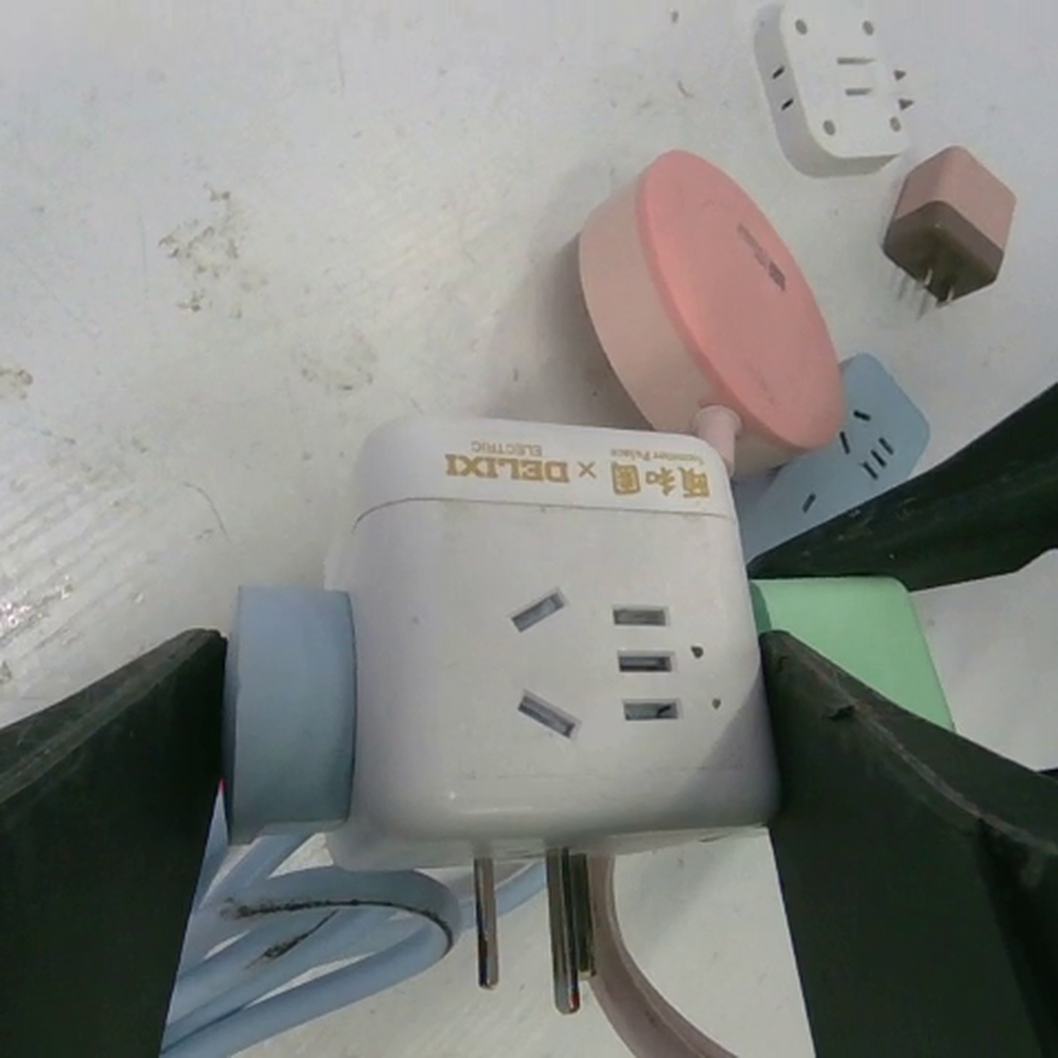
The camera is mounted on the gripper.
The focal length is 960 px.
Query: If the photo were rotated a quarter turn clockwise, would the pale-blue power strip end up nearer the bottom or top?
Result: Bottom.
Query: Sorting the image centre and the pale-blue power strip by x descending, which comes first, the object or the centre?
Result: The object.
